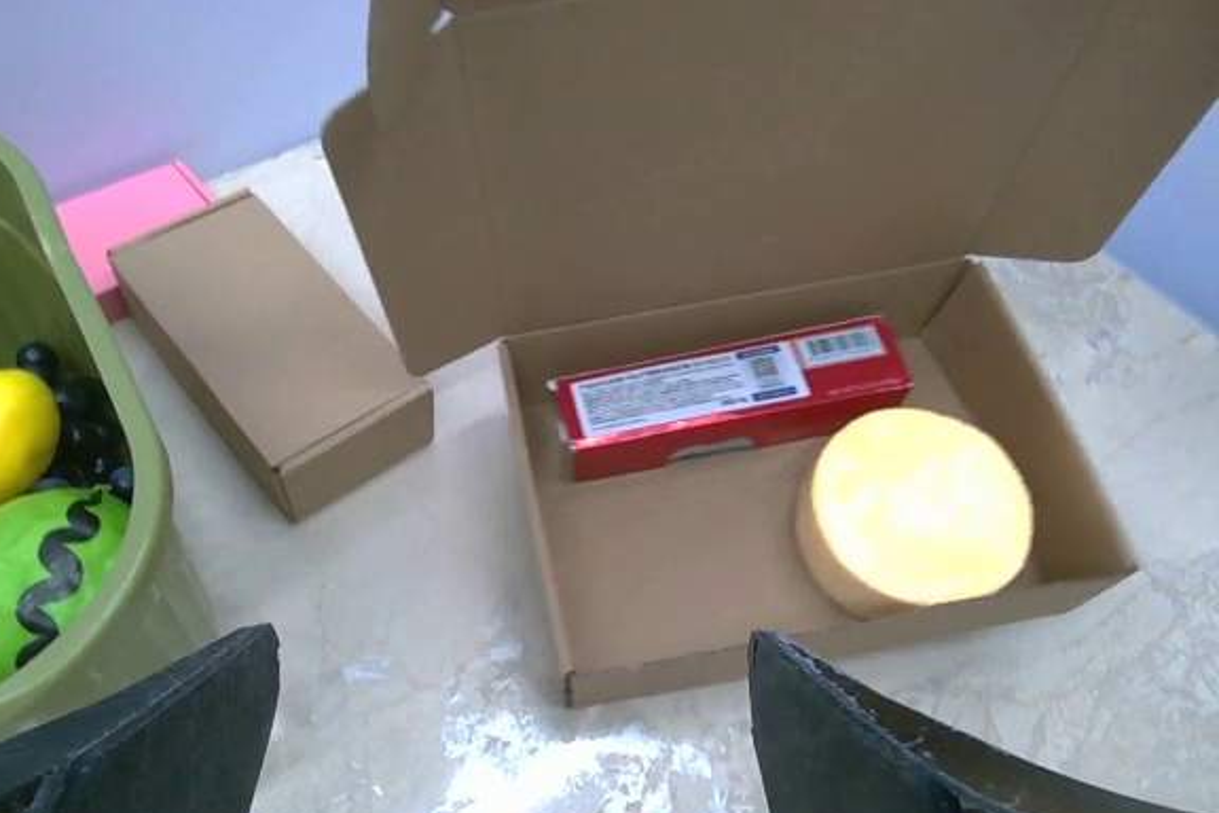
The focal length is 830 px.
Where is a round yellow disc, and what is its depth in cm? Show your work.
Position in the image: (915, 504)
Opposite edges: (893, 409), (931, 605)
Size in the image = sqrt((931 - 893)^2 + (605 - 409)^2) = 200 px
Physical size ≈ 10.3 cm
Depth = focal length * physical size / size in the image = 830 * 10.3 / 200 = 42.7 cm
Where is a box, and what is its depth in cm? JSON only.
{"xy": [290, 371], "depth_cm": 42.2}
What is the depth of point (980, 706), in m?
0.427
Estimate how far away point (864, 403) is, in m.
0.442
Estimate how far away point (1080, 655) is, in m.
0.448
